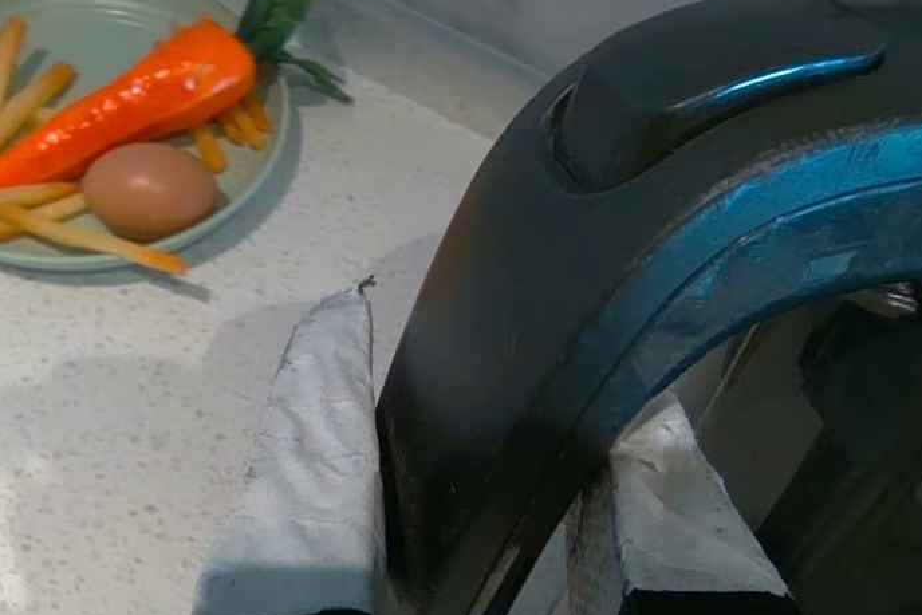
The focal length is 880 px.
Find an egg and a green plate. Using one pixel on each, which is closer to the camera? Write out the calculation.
Egg: pixel (149, 184), depth ≈ 39.0 cm
Green plate: pixel (101, 7), depth ≈ 46.4 cm
Depths: 39.0 < 46.4
Answer: egg
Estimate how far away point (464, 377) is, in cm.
10.3
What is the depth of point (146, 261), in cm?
37.4
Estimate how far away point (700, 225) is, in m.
0.086
